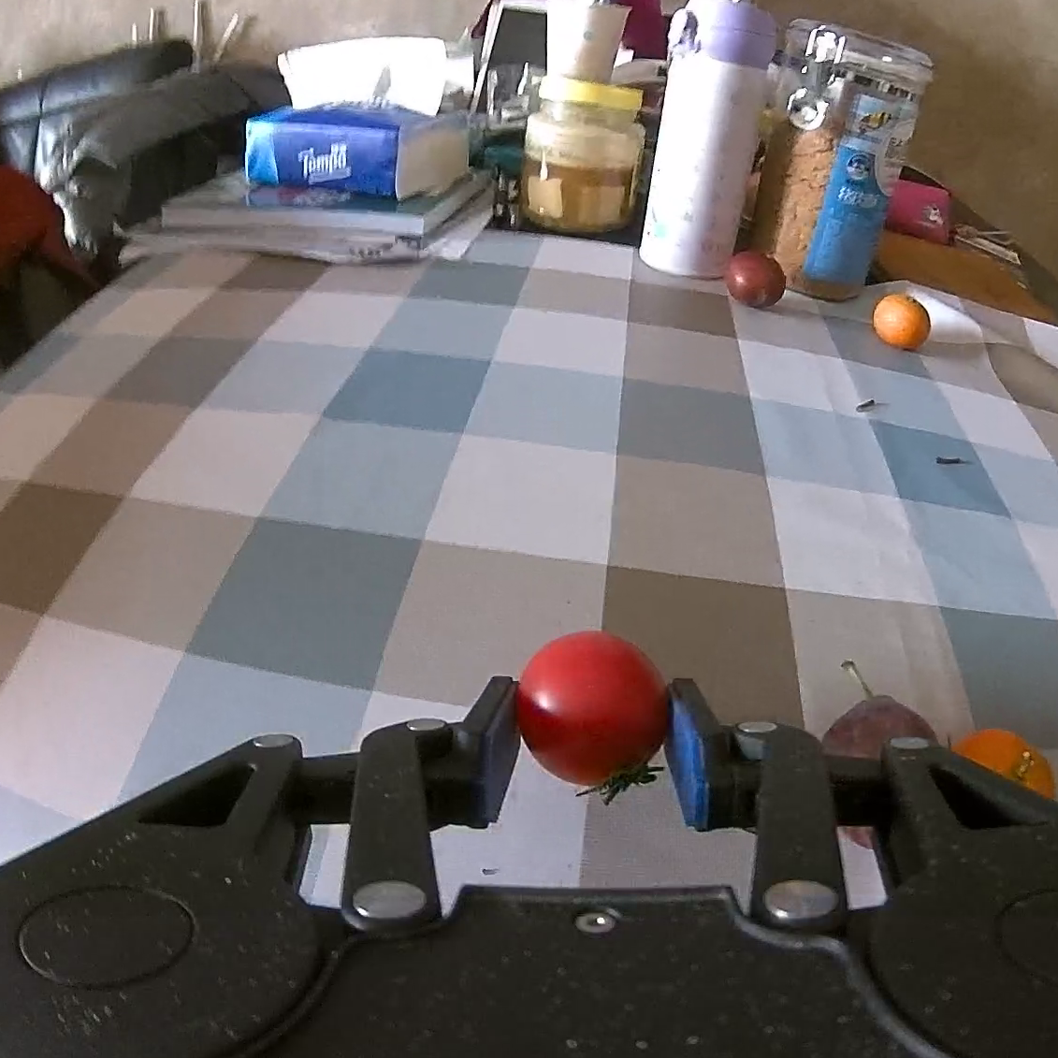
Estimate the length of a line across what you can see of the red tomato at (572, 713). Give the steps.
Actual size ~ 2.9 cm
Edge pixels: (523, 737), (658, 674)
Size in pixels = sqrt((658 - 523)**2 + (737 - 674)**2) = 149 px
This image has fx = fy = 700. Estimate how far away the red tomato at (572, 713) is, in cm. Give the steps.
Distance from the camera = focal length * actual size / size in pixels = 700 * 2.9 / 149 = 13.6 cm
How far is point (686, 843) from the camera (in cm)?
16.6
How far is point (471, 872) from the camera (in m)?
0.154
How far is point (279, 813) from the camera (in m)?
0.077
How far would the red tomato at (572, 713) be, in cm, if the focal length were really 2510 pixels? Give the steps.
Distance from the camera = focal length * actual size / size in pixels = 2510 * 2.9 / 149 = 48.9 cm
